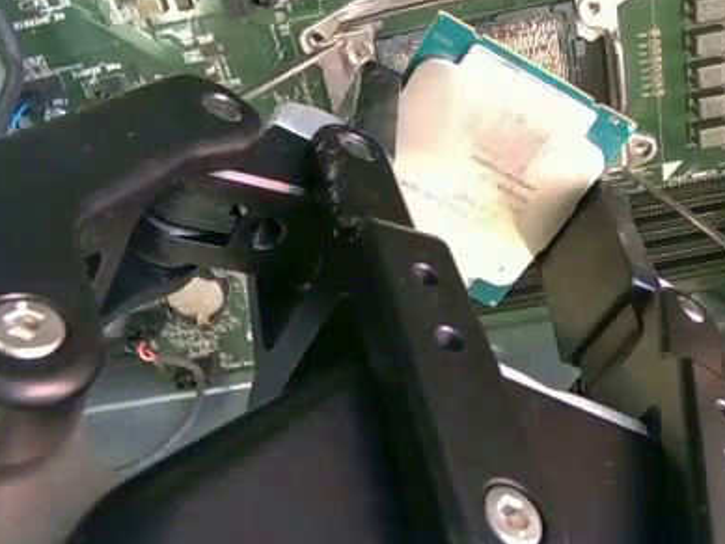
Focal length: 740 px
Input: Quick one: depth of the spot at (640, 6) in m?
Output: That's 0.207 m.
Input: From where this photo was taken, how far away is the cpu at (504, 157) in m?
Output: It's 0.141 m away.
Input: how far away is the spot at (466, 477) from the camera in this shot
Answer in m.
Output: It's about 0.064 m away.
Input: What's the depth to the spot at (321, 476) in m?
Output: 0.068 m or so.
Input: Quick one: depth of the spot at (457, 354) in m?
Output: Looks like 0.078 m.
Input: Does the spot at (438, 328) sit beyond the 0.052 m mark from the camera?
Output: yes
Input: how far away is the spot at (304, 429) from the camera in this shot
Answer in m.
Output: About 0.071 m from the camera.
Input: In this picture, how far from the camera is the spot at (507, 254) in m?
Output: Maybe 0.154 m.
